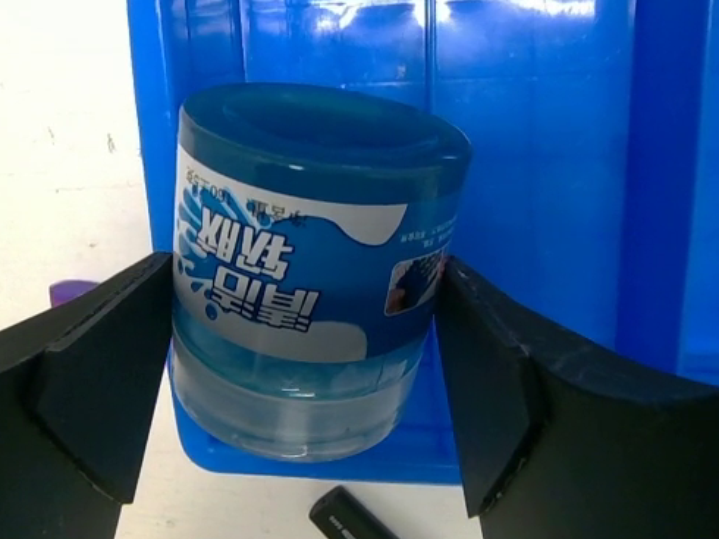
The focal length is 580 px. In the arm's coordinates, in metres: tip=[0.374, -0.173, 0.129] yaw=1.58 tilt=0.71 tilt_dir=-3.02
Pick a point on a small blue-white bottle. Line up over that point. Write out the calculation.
Small blue-white bottle: at (307, 241)
Spot straight below the gripper: (304, 267)
Offset right in the picture ≈ 0.006 m
Offset up in the picture ≈ 0.017 m
Picture right, in the arm's axes = (cos(yaw), sin(yaw)) = (cos(1.58), sin(1.58)) = (-0.009, 1.000)
Picture up, in the arm's axes = (-sin(yaw), cos(yaw)) = (-1.000, -0.009)
Move = offset right × picture right + offset up × picture up = 0.006 × (-0.009, 1.000) + 0.017 × (-1.000, -0.009) = (-0.017, 0.006) m
Goal = tip + move = (0.374, -0.173) + (-0.017, 0.006) = (0.357, -0.167) m
Length of the move = √((-0.017)² + 0.006²) = 0.018 m
Lined up before moving (within 0.02 m)? 0.018 < 0.02, so yes
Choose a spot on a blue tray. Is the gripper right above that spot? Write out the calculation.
Blue tray: at (527, 65)
Spot straight below the gripper: (304, 267)
Offset right in the picture ≈ 0.076 m
Offset up in the picture ≈ 0.056 m
Picture right, in the arm's axes = (cos(yaw), sin(yaw)) = (cos(1.58), sin(1.58)) = (-0.009, 1.000)
Picture up, in the arm's axes = (-sin(yaw), cos(yaw)) = (-1.000, -0.009)
Move = offset right × picture right + offset up × picture up = 0.076 × (-0.009, 1.000) + 0.056 × (-1.000, -0.009) = (-0.057, 0.075) m
Goal = tip + move = (0.374, -0.173) + (-0.057, 0.075) = (0.317, -0.098) m
Length of the move = √((-0.057)² + 0.075²) = 0.094 m
Lined up (within 0.02 m)? 0.094 ≥ 0.02, so no
